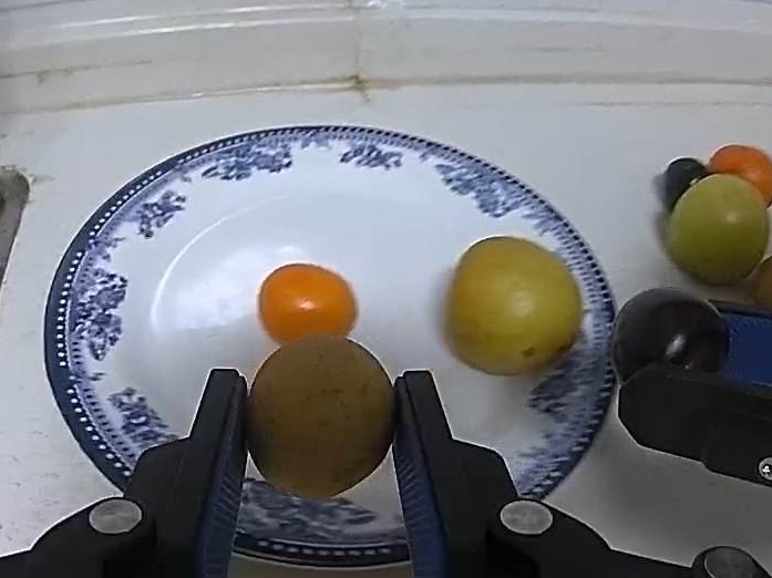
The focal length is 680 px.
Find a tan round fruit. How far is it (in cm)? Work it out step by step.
Location: (323, 396)
Edge pixels: (249, 414), (391, 418)
Apparent size = sqrt((391 - 249)**2 + (418 - 414)**2) = 142 px
Physical size ~ 2.4 cm
Distance from the camera = focal length * physical size / apparent size = 680 * 2.4 / 142 = 11.5 cm
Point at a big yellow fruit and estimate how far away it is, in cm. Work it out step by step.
Location: (514, 292)
Edge pixels: (515, 237), (515, 374)
Apparent size = 374 - 237 = 137 px
Physical size ~ 4.7 cm
Distance from the camera = focal length * physical size / apparent size = 680 * 4.7 / 137 = 23.3 cm
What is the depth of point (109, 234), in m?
0.281
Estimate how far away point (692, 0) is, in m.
0.403
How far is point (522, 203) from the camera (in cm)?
30.2
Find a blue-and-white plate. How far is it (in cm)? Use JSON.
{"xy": [157, 287], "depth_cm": 26.7}
